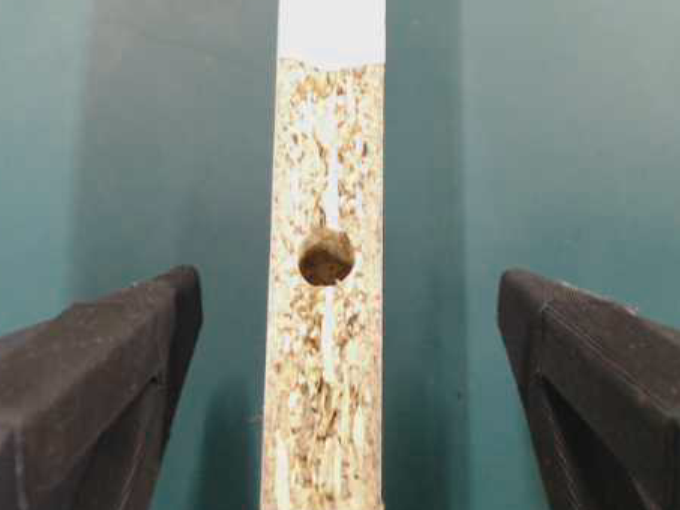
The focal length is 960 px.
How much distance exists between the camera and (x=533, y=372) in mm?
142

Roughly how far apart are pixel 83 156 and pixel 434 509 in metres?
0.096

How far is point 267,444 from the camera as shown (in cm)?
12.6

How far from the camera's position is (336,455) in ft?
0.411

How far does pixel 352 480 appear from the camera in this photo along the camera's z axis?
125 mm

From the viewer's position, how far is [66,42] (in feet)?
0.641

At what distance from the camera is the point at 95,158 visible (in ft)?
0.621

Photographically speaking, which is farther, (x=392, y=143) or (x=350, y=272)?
(x=392, y=143)

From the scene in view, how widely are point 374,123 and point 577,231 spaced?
0.223ft

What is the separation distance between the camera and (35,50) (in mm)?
195

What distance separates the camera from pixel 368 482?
125 mm

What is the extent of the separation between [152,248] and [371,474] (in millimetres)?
79

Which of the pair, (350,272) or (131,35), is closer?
(350,272)

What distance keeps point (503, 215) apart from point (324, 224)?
66mm

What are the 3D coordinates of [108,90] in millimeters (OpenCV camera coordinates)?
(-47, -33, 193)

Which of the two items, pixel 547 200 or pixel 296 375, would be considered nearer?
pixel 296 375

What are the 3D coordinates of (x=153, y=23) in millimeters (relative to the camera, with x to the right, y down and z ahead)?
(-39, -48, 197)

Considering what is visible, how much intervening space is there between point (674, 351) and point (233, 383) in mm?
93

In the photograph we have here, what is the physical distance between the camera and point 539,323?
5.31 inches

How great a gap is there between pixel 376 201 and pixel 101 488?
0.176 ft

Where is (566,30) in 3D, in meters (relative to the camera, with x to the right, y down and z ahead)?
(0.047, -0.047, 0.201)
